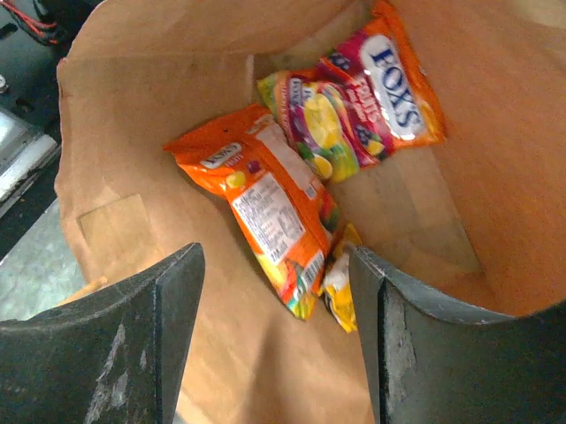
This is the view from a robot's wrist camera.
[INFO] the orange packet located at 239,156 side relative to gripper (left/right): left
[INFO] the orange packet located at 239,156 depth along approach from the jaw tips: 0.124 metres
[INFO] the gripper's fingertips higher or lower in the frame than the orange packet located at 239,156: lower
